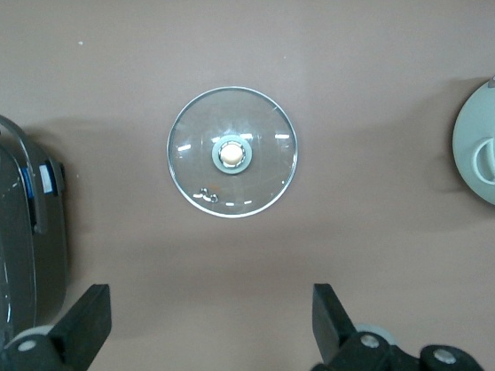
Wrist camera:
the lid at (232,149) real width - 23.9 centimeters
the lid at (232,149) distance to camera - 58.6 centimeters
